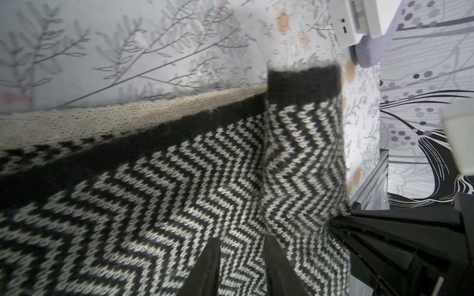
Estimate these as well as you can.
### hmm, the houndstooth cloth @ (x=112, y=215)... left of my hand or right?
left

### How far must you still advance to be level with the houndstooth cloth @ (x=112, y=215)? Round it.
0.01 m

